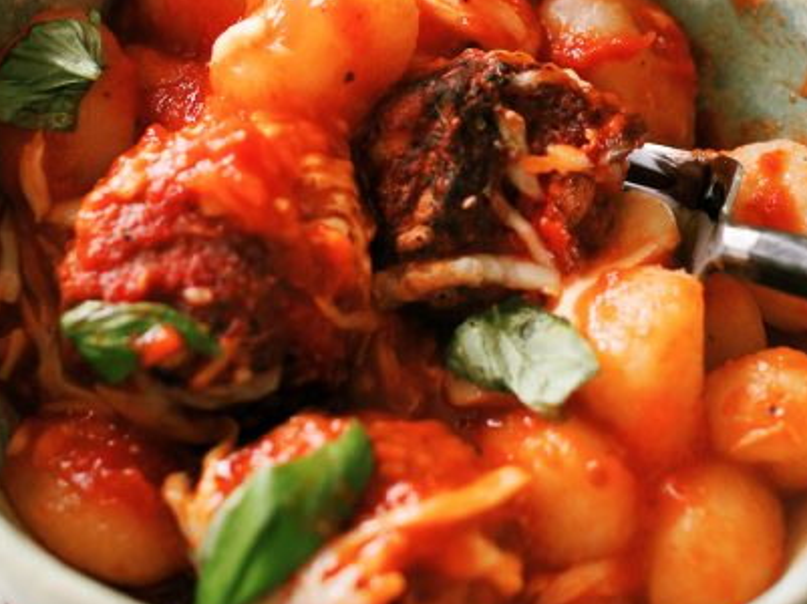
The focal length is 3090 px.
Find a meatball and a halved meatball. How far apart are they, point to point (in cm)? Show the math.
Meatball: at (385, 550), depth ≈ 37.6 cm
Halved meatball: at (230, 254), depth ≈ 39.6 cm
Offset in the image plane ≈ 4.0 cm
Depth offset = 39.6 − 37.6 = 2.0 cm
Total distance = √(offset in the image plane² + depth offset²) = √(4.0² + 2.0²) = 4.5 cm
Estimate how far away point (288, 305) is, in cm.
39.6
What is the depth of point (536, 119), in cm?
42.5
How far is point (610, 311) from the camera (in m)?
0.410
